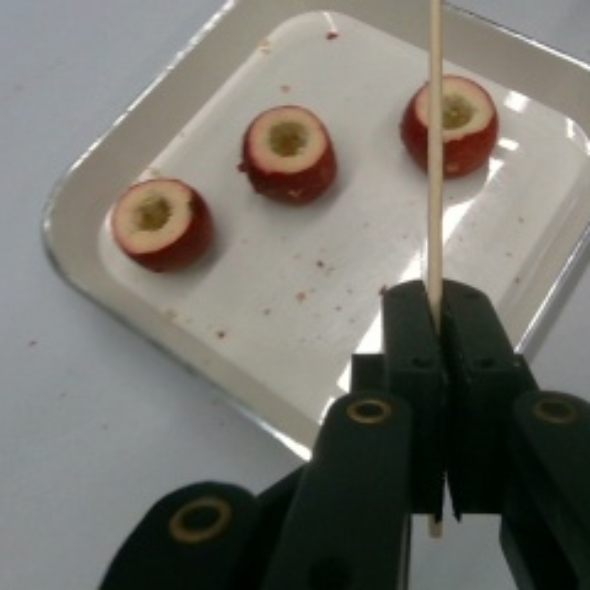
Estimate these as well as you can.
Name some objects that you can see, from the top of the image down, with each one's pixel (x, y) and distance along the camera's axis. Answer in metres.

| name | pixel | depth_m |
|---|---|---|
| cored red apple | [470, 119] | 0.165 |
| cored red apple | [288, 153] | 0.172 |
| cored red apple | [163, 224] | 0.170 |

